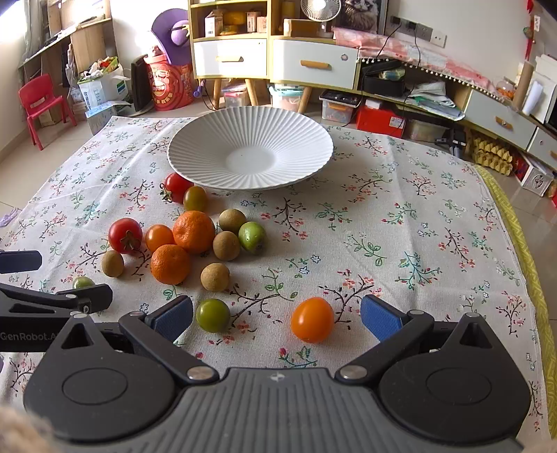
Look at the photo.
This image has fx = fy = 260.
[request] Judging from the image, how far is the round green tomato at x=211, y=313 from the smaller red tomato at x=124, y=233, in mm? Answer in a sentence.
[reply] It comes to 122 mm.
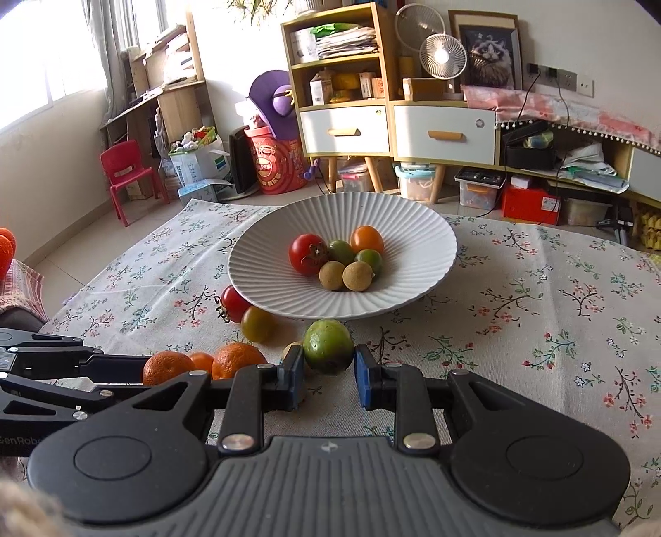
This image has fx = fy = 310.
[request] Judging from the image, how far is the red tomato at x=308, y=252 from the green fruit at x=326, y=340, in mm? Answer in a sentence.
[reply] It comes to 134 mm.
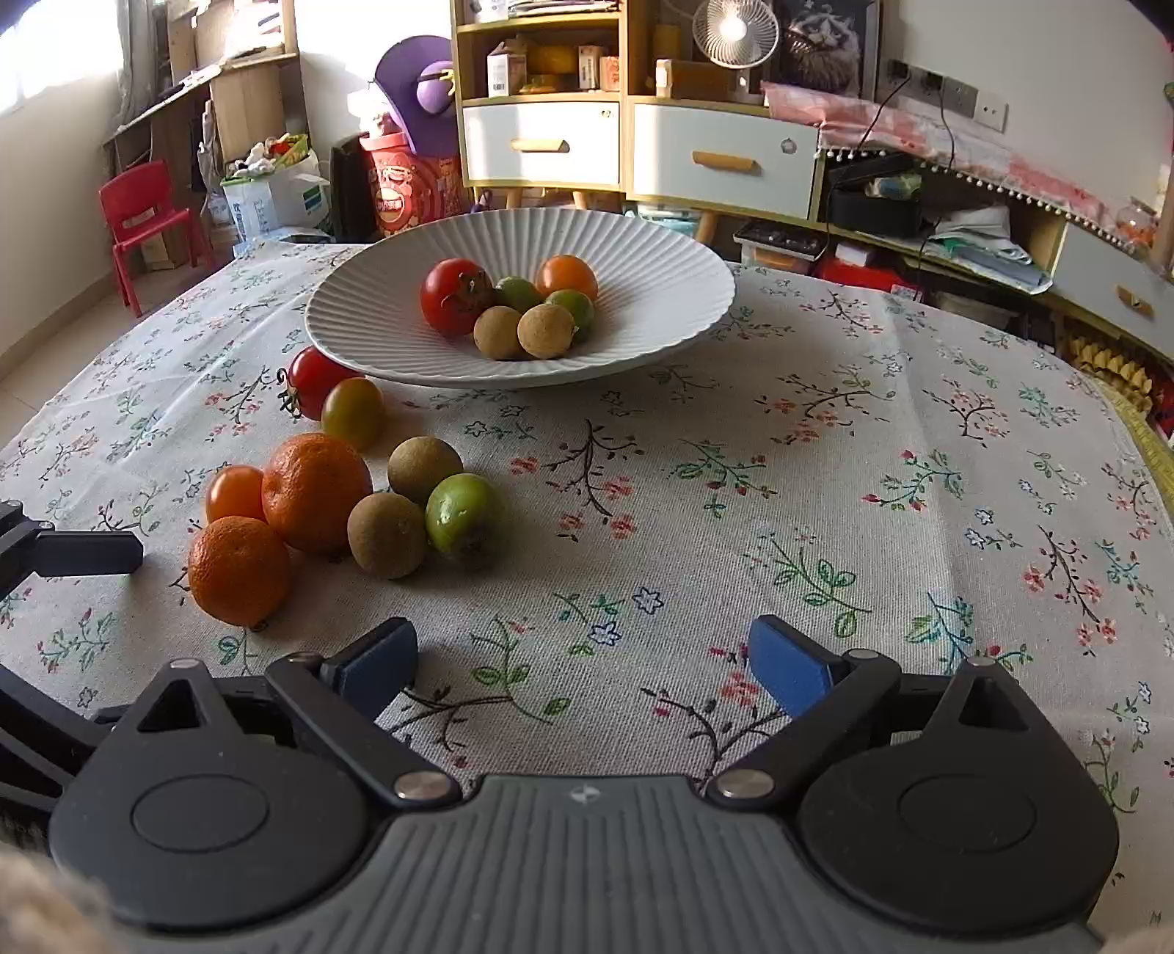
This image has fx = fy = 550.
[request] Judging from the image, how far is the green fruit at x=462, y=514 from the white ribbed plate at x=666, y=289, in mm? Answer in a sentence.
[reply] It comes to 170 mm.
